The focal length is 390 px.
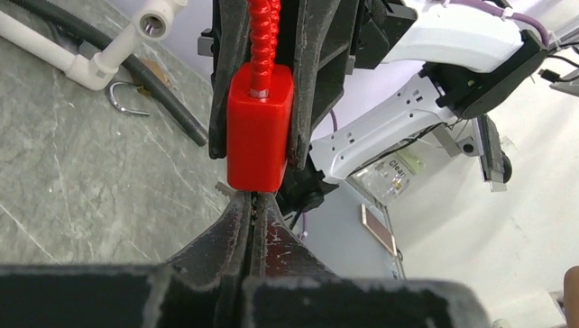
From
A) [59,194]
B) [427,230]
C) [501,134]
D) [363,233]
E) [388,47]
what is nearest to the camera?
[388,47]

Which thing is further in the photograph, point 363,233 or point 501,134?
point 501,134

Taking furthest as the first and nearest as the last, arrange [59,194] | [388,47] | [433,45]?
[59,194] → [433,45] → [388,47]

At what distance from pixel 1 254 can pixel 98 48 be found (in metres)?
0.314

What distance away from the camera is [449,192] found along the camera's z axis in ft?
4.729

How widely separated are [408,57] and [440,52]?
0.046m

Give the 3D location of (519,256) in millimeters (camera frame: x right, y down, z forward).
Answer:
(1015, 408, 1766)

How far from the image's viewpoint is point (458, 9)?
1.202 ft

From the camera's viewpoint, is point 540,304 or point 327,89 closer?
point 327,89

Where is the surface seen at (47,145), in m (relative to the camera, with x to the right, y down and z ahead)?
(-0.270, -0.021, 0.419)

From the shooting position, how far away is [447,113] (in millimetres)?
500

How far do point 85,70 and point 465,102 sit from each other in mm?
477

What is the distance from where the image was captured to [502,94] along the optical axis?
0.473m

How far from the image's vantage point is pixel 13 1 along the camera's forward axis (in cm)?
46.4

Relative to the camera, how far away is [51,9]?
19.13 inches

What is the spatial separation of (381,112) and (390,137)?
0.122 feet

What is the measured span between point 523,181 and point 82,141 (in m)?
1.464

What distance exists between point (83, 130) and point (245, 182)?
428mm

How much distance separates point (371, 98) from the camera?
88.0 cm

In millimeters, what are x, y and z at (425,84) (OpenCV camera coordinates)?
(174, -103, 503)

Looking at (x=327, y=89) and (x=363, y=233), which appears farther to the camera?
(x=363, y=233)

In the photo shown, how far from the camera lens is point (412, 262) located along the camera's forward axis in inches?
68.82

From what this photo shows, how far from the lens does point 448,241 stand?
5.460 feet
